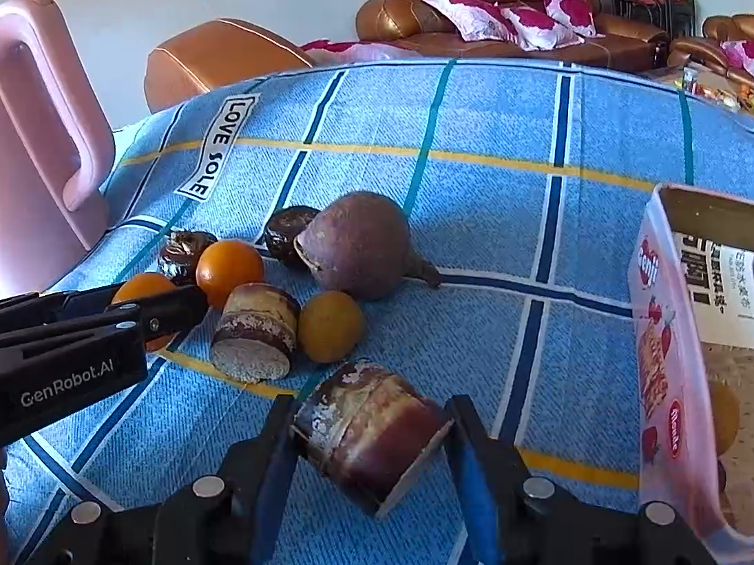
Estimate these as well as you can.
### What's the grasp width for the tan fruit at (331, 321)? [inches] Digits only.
1.0

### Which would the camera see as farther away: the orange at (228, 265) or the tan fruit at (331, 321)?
orange

